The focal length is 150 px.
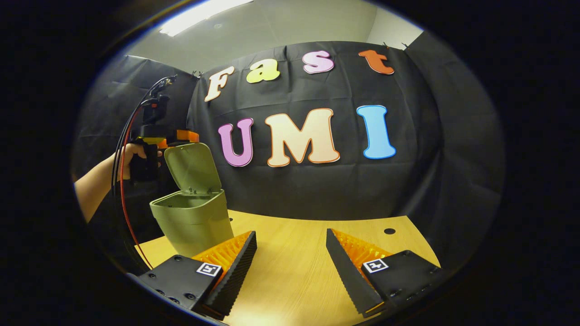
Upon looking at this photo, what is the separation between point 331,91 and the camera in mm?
635

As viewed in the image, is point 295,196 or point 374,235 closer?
point 374,235

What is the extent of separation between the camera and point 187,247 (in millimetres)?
246

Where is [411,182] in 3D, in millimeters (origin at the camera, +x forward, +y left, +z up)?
(536, -610, -91)

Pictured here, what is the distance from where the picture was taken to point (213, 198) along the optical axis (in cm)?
35.0

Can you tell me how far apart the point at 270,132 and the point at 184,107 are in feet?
2.67

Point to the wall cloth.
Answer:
[430, 158]

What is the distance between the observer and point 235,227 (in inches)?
25.04

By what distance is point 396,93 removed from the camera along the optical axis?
1.718 feet

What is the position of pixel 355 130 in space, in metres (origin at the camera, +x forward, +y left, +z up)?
(0.613, -0.305, 0.196)

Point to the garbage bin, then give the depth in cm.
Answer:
[193, 217], 25.4 cm

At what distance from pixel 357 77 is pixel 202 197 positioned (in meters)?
0.98

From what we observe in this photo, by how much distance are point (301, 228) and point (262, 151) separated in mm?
488

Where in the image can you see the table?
(295, 266)

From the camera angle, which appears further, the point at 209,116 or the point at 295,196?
the point at 209,116

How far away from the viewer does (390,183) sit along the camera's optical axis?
57.3cm

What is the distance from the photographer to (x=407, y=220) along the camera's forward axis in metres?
0.50

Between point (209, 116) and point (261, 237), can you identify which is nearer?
point (261, 237)

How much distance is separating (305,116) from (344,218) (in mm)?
620

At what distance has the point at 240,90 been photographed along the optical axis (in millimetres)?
787
